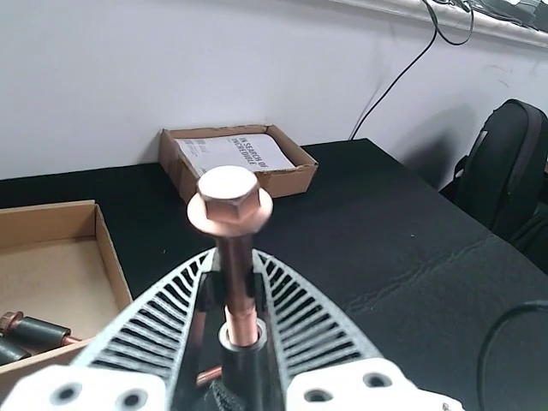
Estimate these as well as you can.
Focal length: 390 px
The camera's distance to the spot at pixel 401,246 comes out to 50.7 cm.
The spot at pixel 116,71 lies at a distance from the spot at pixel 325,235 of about 31.7 cm.
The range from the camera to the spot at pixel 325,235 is 48.4 cm.
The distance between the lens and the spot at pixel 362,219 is 52.6 cm.
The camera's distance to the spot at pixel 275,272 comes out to 11.3 cm.
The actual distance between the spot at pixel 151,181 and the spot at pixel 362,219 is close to 27.9 cm.
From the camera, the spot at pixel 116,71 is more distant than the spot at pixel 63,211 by 9.2 cm.
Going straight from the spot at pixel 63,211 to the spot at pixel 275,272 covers 31.6 cm.
